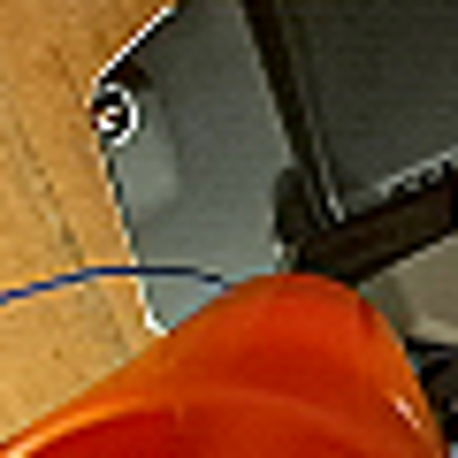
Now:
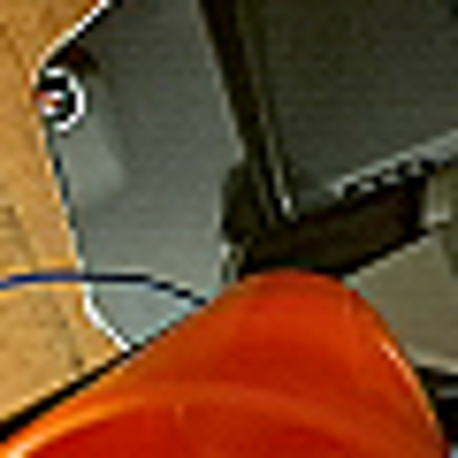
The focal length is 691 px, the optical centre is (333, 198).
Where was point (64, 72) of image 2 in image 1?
[118, 88]
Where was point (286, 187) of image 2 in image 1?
[332, 186]
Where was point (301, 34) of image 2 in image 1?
[344, 41]
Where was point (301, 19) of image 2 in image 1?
[343, 27]
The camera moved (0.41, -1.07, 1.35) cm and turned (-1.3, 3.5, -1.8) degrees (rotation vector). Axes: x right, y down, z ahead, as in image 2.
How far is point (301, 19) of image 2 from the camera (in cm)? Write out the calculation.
Same point in image 1: (343, 27)
Lens distortion: small
Without the rotation = (343, 27) rotated by (1.3, -3.5, 1.8) degrees = (306, 10)
Disparity in y = 10 - 19 = -9 px, too small to triangulate
Estimated depth ~ 51.7 cm
